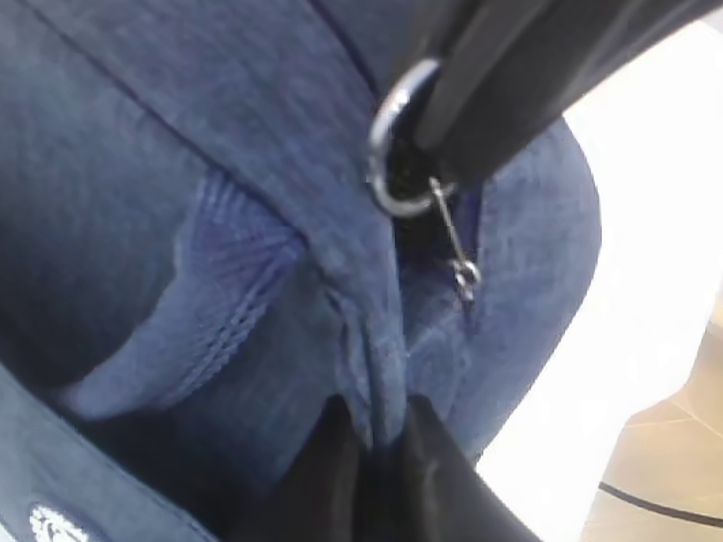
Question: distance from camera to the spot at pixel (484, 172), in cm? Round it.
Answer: 9 cm

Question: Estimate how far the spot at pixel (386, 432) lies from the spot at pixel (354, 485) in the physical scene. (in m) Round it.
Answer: 0.01 m

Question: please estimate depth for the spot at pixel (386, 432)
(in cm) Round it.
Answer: 10 cm

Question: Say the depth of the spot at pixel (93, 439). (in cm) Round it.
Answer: 14 cm

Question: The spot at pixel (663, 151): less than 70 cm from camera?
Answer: Yep

